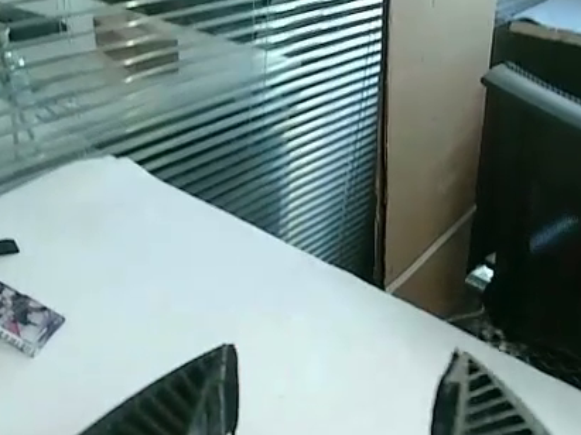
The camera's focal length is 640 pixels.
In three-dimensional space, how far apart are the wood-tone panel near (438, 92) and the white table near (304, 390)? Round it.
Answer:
91 centimetres
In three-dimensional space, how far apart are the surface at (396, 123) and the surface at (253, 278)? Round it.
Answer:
65 centimetres
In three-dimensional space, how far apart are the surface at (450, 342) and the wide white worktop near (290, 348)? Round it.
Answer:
14 centimetres
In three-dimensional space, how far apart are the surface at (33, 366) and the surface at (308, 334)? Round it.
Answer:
23 centimetres
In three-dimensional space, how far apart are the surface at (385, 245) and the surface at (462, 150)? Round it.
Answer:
33 centimetres
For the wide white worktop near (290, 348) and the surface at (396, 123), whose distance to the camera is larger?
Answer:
the surface at (396, 123)
